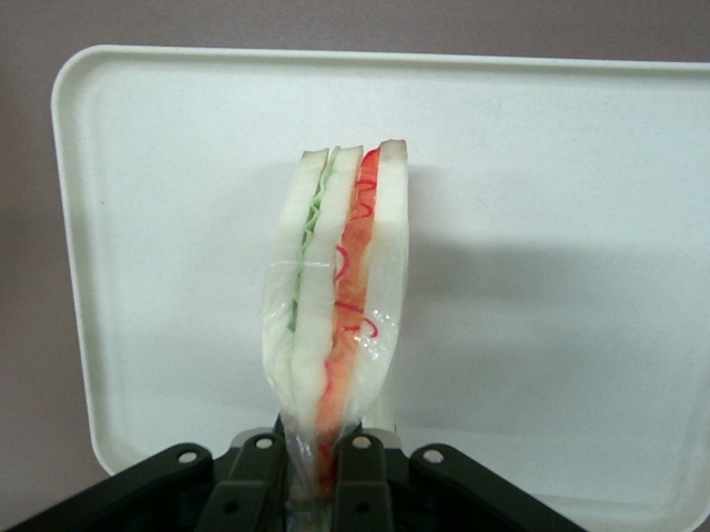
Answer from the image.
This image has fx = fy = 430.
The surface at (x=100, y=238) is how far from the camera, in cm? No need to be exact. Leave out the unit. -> 25
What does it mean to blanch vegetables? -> Boil briefly, then cool quickly
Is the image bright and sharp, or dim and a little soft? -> Dim and a little soft
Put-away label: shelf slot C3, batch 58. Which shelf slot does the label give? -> The label gives shelf slot C3.
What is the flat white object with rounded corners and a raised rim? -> A tray
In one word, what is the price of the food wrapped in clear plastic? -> Unknown
